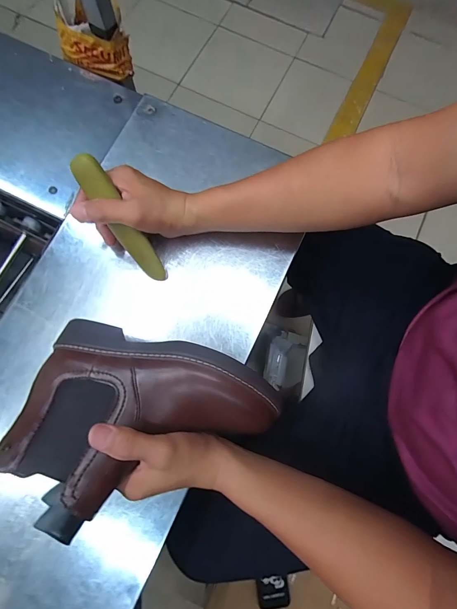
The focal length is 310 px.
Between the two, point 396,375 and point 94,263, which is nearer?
point 396,375

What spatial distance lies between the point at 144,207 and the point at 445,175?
0.283m

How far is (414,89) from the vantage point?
158.2cm

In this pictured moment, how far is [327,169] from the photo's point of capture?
31.6 cm

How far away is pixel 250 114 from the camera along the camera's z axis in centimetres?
136.0

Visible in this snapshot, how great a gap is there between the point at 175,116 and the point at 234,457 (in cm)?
45.7

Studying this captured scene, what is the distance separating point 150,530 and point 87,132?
1.772ft

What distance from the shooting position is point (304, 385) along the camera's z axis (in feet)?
1.708

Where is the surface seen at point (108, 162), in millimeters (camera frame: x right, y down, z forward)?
(-170, -202, 447)

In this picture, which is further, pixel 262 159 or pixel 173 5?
pixel 173 5

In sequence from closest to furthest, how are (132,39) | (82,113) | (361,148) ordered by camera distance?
(361,148), (82,113), (132,39)

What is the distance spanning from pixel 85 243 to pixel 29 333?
0.133 metres

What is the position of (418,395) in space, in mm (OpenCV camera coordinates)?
(199, 96, 328)

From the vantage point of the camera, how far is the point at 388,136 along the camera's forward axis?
0.292m

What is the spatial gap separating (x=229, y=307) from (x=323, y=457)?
23.4 cm

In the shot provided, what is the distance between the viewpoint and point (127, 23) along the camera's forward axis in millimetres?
1630

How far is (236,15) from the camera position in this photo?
4.655 ft

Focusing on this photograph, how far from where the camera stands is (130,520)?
0.381m

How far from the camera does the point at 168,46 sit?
1.721 meters

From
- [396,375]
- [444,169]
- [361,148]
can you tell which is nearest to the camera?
[444,169]

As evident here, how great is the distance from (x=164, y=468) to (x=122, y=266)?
251 mm

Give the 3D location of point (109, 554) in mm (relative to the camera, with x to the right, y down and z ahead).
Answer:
(-134, 282, 353)

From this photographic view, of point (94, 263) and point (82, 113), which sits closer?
point (94, 263)
